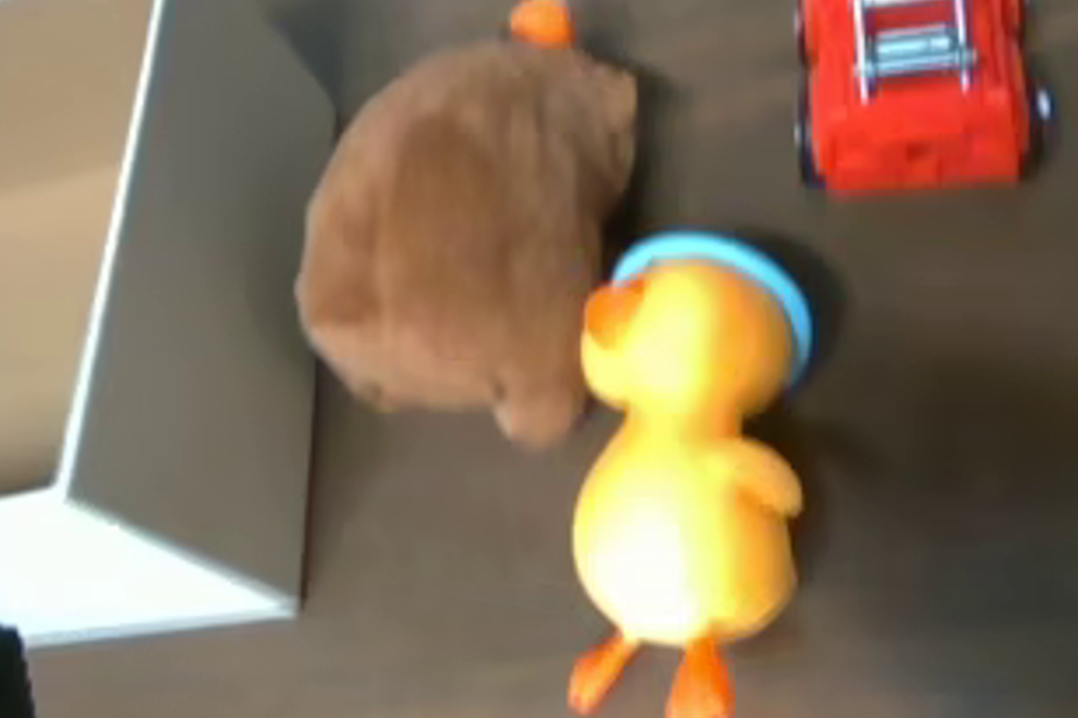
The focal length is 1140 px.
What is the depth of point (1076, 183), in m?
0.31
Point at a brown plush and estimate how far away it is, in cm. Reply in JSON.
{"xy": [477, 173], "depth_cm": 28.3}
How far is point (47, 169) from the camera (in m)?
0.43
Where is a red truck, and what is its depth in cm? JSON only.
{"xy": [922, 99], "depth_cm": 27.9}
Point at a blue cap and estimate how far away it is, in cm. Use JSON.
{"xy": [680, 246], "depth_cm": 28.8}
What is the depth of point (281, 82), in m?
0.37
